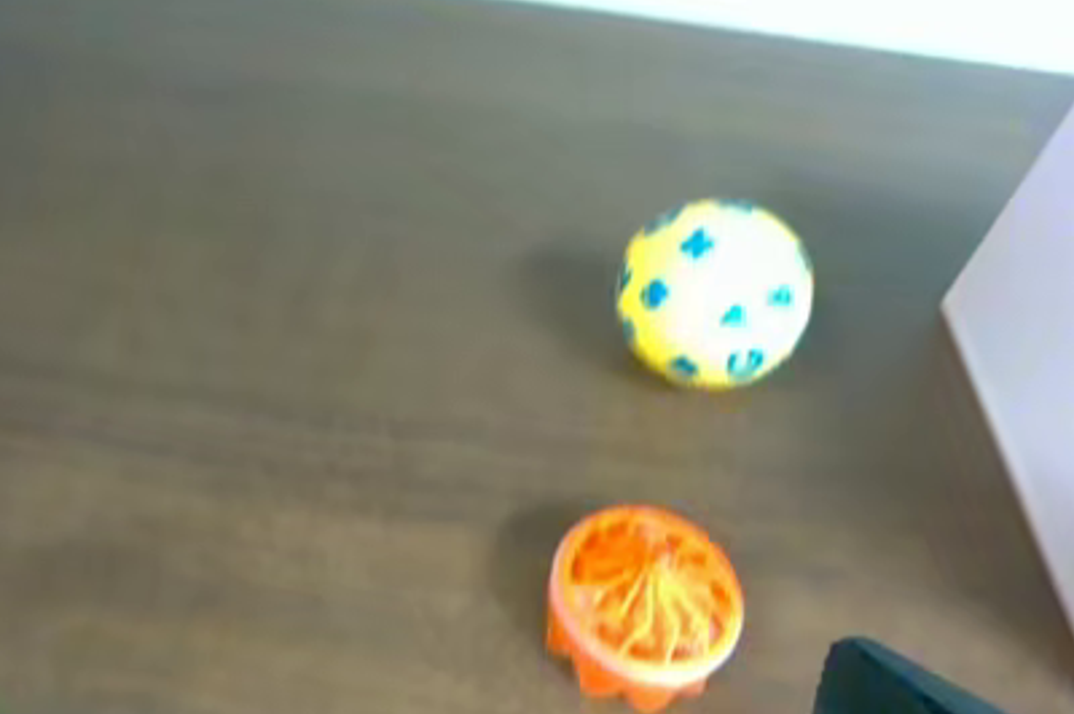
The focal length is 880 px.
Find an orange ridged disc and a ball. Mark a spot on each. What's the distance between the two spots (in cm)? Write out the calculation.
Orange ridged disc: at (643, 624), depth ≈ 23.0 cm
Ball: at (715, 283), depth ≈ 28.3 cm
Difference across the image ≈ 10.3 cm
Depth difference = 28.3 - 23.0 = 5.3 cm
Straight-line distance = sqrt(difference across the image^2 + depth difference^2) = sqrt(10.3^2 + 5.3^2) = 11.6 cm
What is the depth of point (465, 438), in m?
0.305
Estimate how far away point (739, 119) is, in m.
0.481
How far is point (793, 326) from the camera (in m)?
0.289
